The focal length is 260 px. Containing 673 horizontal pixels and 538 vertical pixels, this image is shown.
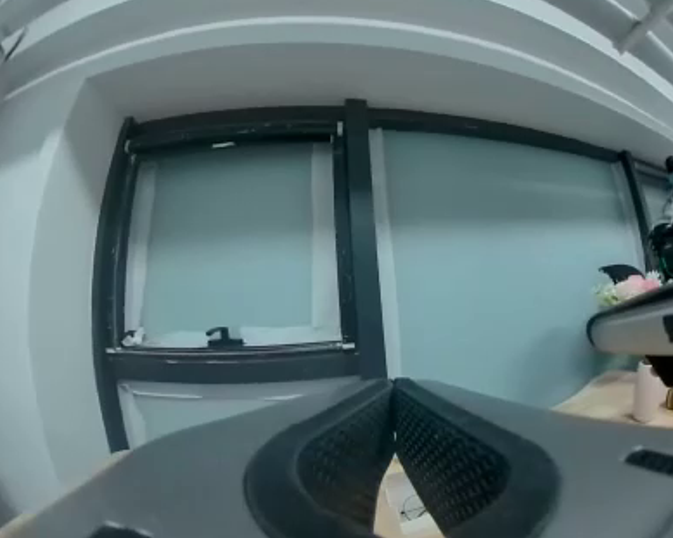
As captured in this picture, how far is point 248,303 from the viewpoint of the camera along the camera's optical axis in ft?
2.87

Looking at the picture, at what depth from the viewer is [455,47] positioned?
25.54 inches

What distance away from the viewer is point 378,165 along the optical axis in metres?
0.94

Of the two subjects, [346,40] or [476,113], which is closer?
[346,40]

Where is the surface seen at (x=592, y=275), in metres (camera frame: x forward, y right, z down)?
(0.889, 1.221, 0.046)

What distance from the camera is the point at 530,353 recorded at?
0.84m

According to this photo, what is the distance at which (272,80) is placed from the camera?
779mm

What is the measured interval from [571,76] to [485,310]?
3.609 feet

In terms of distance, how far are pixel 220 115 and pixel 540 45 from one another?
1.31m

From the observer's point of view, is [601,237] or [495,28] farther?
[601,237]

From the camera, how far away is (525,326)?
861 mm

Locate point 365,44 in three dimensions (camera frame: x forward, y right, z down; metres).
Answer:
(0.631, 0.057, -0.671)

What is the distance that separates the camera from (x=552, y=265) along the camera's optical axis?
0.89 meters

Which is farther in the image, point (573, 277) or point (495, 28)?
point (573, 277)

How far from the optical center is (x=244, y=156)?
0.94m

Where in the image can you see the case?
(409, 509)

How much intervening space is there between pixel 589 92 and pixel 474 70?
0.62 meters

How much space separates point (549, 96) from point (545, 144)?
1.045 ft
